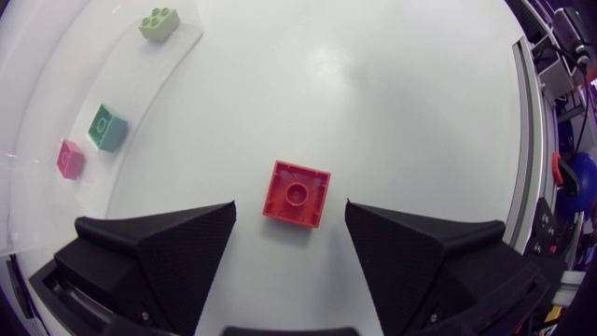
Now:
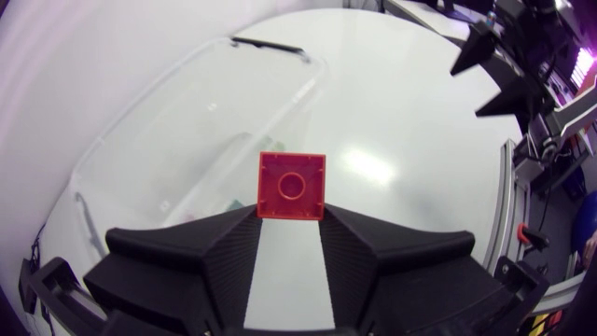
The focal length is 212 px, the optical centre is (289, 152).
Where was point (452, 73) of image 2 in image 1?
out of view
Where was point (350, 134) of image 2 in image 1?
out of view
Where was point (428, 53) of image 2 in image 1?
out of view
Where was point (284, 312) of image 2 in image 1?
hidden
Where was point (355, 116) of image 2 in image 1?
out of view
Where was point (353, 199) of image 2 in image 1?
[285, 71]
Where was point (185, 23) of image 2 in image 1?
out of view
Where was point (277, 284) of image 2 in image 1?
hidden
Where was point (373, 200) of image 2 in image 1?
[326, 71]
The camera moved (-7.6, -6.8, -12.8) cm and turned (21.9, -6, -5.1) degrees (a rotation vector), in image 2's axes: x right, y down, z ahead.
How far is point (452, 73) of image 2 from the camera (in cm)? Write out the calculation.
In image 1: out of view, so can't triangulate
Depth by eye ≈ 20.1 cm
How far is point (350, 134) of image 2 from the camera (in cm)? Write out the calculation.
In image 1: out of view, so can't triangulate
Depth by eye ≈ 35.8 cm
